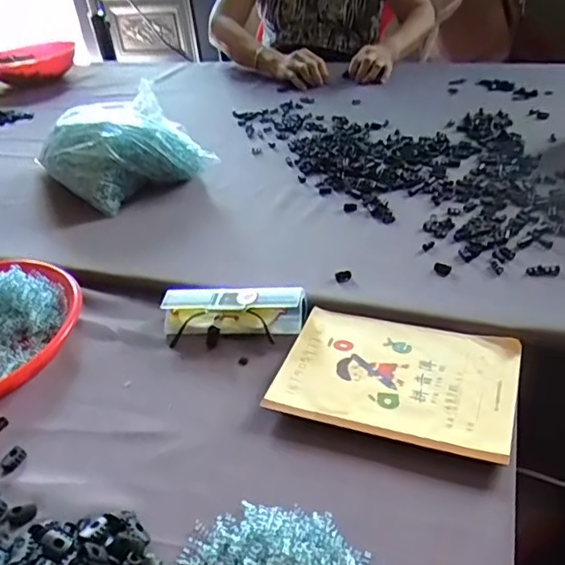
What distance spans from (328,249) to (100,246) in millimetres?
340

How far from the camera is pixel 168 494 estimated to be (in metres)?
0.478

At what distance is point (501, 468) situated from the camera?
0.445m

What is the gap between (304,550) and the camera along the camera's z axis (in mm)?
408

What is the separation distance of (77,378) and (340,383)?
0.891 ft

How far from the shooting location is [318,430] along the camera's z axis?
0.501 m

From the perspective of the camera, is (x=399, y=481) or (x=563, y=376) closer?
(x=399, y=481)

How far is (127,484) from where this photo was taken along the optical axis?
0.486 metres

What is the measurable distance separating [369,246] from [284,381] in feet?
0.806

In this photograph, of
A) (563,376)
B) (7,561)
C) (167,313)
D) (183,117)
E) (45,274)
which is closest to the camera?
(7,561)

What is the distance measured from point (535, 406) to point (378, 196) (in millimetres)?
341

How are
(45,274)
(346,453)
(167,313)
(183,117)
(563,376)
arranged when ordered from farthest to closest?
(183,117), (45,274), (167,313), (563,376), (346,453)

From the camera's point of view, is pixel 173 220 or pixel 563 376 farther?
pixel 173 220

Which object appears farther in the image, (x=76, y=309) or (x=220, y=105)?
(x=220, y=105)

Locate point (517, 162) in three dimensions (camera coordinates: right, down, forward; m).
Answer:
(0.345, -0.176, 0.849)

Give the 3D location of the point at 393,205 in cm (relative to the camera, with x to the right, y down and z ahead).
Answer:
(15.1, -10.4, 78.5)

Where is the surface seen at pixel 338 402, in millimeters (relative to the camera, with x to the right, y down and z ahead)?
(50, 106, 513)

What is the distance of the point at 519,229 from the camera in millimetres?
699

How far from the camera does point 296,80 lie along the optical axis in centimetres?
128.7

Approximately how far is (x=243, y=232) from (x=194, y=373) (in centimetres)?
26.3

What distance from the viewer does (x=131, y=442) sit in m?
0.528

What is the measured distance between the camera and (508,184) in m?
0.796

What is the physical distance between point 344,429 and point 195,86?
987mm
